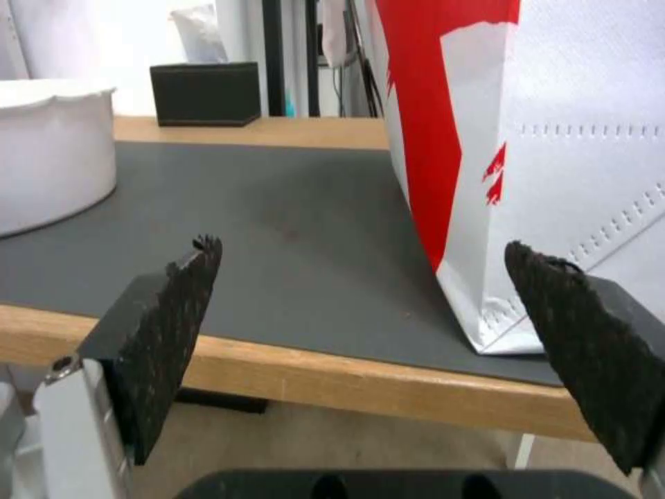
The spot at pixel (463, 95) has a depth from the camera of 17.4 cm.
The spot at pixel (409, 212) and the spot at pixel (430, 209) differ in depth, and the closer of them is the spot at pixel (430, 209).
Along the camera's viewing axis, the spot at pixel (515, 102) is 16.4 cm out.
